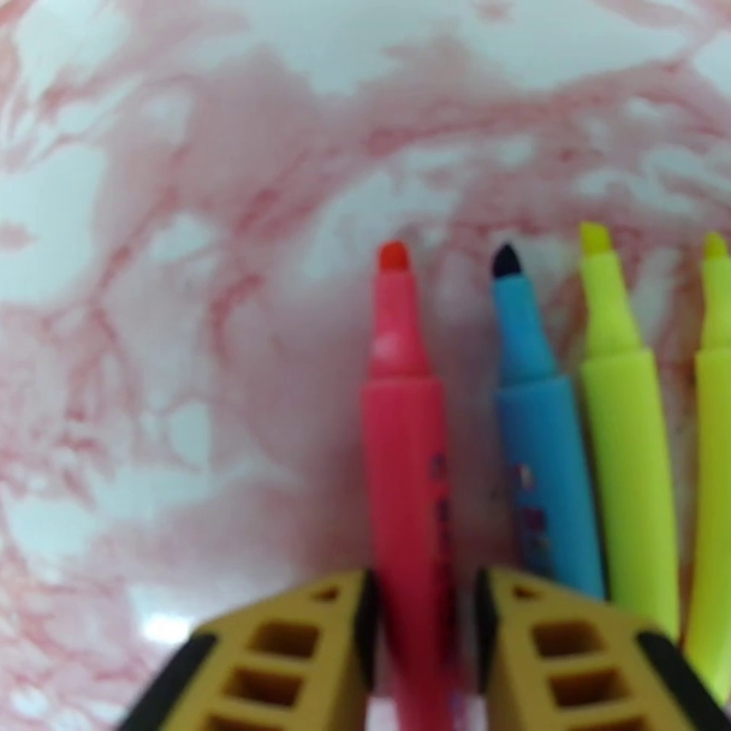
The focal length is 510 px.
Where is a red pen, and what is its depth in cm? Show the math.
Pixel: (403, 446)
Edges: (366, 488), (447, 484)
Size in the image = √((447 − 366)² + (488 − 484)²) = 81 px
Real size ≈ 1.5 cm
Distance from the camera = focal length × real size / size in the image = 510 × 1.5 / 81 = 9.4 cm
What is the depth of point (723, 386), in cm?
9.0
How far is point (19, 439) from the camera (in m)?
0.095
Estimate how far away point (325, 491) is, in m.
0.098
